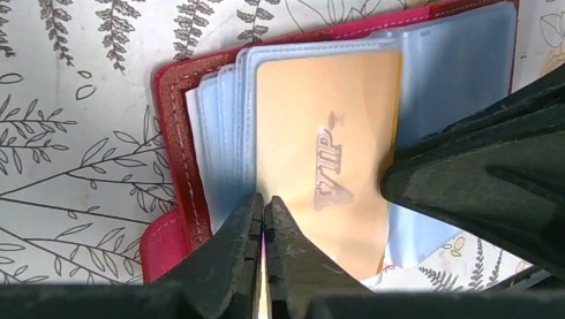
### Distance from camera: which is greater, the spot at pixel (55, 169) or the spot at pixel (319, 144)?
spot at pixel (319, 144)

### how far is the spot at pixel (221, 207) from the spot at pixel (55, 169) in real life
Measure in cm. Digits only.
4.7

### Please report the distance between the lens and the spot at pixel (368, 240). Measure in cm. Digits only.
18.4

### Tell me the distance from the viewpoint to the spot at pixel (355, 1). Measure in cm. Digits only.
15.9

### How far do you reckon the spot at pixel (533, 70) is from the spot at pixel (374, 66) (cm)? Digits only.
11.6

